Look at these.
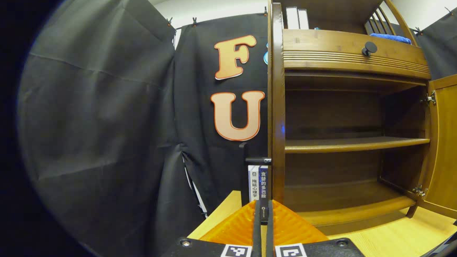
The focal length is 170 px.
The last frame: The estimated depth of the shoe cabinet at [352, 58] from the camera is 31.8 centimetres.
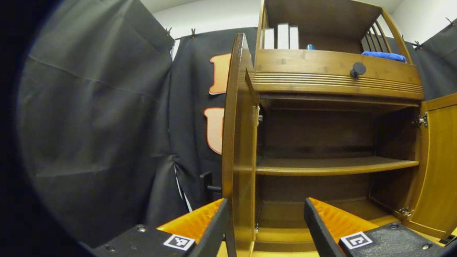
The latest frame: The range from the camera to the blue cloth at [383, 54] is 32.1 centimetres.
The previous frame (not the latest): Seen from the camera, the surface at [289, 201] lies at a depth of 63.1 centimetres.
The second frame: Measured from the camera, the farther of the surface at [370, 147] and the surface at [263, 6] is the surface at [370, 147].
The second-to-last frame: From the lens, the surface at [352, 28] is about 60.0 centimetres away.
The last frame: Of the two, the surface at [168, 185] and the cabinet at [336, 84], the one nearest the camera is the cabinet at [336, 84].
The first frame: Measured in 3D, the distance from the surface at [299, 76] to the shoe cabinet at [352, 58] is 16.4 centimetres.
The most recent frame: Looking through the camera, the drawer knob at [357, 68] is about 30.4 centimetres away.
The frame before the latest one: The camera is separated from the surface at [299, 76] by 38.6 centimetres.
